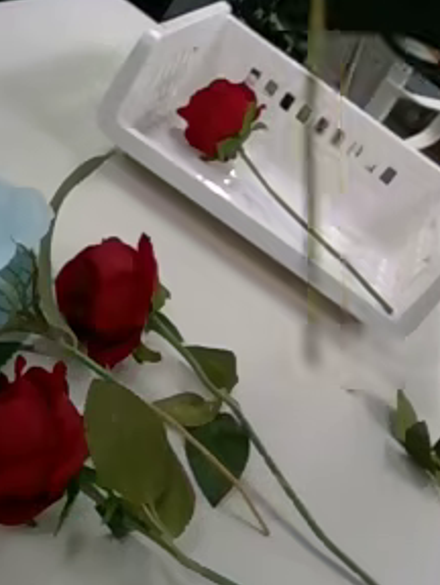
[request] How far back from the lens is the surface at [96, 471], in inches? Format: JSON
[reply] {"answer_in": 17.0}
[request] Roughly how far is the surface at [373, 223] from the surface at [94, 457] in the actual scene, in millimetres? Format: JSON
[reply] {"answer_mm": 614}
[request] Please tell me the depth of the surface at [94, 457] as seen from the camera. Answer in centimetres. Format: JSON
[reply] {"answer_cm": 42.8}
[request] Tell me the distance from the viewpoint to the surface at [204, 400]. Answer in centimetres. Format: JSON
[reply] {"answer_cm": 57.9}
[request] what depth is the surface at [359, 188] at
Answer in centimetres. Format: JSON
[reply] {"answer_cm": 96.3}
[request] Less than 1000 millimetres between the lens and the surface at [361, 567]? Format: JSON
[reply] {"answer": true}
